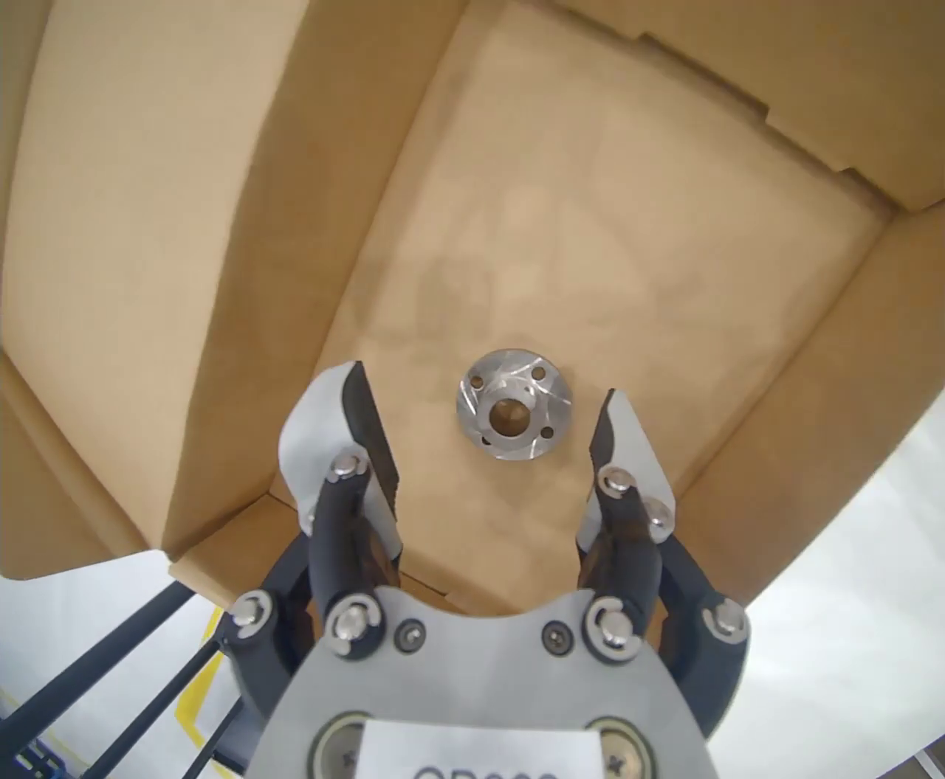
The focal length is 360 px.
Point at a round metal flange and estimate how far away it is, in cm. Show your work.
Position in the image: (513, 398)
Edge pixels: (456, 404), (571, 404)
Apparent size = 571 − 456 = 115 px
Actual size ≈ 5.6 cm
Distance from the camera = focal length × actual size / apparent size = 360 × 5.6 / 115 = 17.5 cm
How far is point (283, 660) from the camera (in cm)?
6.6
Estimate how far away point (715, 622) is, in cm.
6.8
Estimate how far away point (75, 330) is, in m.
0.151
